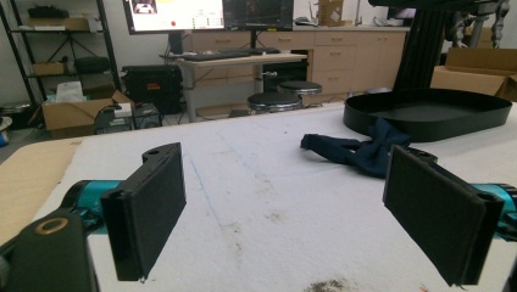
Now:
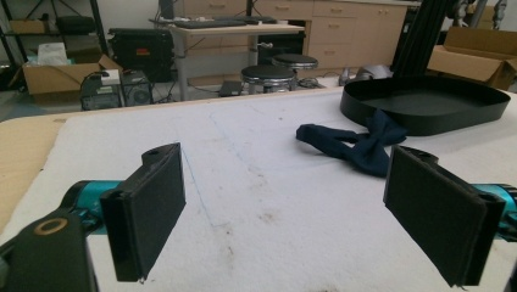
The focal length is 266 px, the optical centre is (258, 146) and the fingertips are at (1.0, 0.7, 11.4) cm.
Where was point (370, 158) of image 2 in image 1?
[374, 162]
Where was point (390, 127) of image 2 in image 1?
[393, 133]
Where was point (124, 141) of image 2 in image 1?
[136, 157]
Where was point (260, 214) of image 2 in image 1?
[267, 214]
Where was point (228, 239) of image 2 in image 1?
[236, 236]
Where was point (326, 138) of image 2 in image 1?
[329, 145]
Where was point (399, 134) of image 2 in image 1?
[402, 139]
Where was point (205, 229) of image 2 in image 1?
[214, 228]
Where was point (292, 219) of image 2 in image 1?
[298, 218]
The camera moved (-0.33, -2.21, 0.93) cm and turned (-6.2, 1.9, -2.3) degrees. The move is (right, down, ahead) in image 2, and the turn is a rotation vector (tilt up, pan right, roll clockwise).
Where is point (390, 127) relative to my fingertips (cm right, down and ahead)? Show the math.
Match in image 1: (393, 133)
Lens distortion: small
Corrected for the turn = (393, 133) rotated by (6.2, -1.9, 2.3) degrees = (384, 110)
Parallax in y = 110 − 127 = -17 px
Pixels from centre = 110 − 146 = -36 px
Depth = (focal length × move down − pixels from centre × move ahead) ÷ parallax = (266 × (-2.21) − (-36) × 0.93) ÷ (-17) = (-587.86 − (-33.48)) ÷ (-17) = -554.38 ÷ (-17) = 32.6 cm
Right of the camera = (x − centre x) × depth ÷ focal length = (390 − 258) × 32.6 ÷ 266 = 16.2 cm
Down from the camera = (y − centre y) × depth ÷ focal length = (127 − 146) × 32.6 ÷ 266 = -2.3 cm
From the fingertips = (right, down, depth) − fingertips = (16.2, -2.3, 32.6) − (1.0, 0.7, 11.4) = (15.2, -3.0, 21.2) cm
If I closed now, would that point be between the fingertips? no
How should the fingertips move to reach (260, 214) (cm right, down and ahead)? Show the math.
Match in image 1: (267, 214)
Lens distortion: small
Corrected for the turn = (267, 214) rotated by (6.2, -1.9, 2.3) degrees = (256, 184)
Parallax in y = 184 − 214 = -30 px
Pixels from centre = 184 − 146 = 38 px
Depth = (focal length × move down − pixels from centre × move ahead) ÷ parallax = (266 × (-2.21) − 38 × 0.93) ÷ (-30) = (-587.86 − 35.34) ÷ (-30) = -623.2 ÷ (-30) = 20.8 cm
Right of the camera = (x − centre x) × depth ÷ focal length = (260 − 258) × 20.8 ÷ 266 = 0.2 cm
Down from the camera = (y − centre y) × depth ÷ focal length = (214 − 146) × 20.8 ÷ 266 = 5.3 cm
From the fingertips = (right, down, depth) − fingertips = (0.2, 5.3, 20.8) − (1.0, 0.7, 11.4) = (-0.8, 4.6, 9.4) cm
If I closed now, would that point be between the fingertips? no
